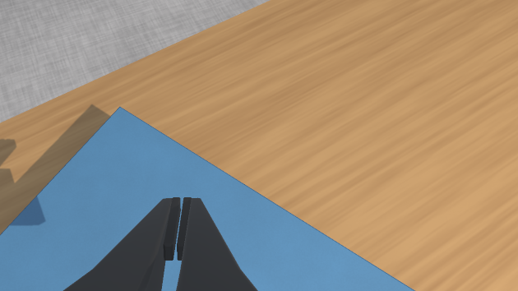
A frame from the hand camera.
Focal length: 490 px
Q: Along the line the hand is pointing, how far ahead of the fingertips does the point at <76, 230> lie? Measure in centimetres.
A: 10.3 centimetres
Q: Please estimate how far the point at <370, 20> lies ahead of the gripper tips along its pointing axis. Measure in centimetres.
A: 26.3 centimetres
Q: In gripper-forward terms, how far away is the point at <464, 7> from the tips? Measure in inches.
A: 10.8 inches
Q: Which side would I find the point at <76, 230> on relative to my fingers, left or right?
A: Left
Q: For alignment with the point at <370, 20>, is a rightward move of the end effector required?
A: Yep
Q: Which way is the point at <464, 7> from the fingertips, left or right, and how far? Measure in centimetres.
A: 20.3 centimetres to the right
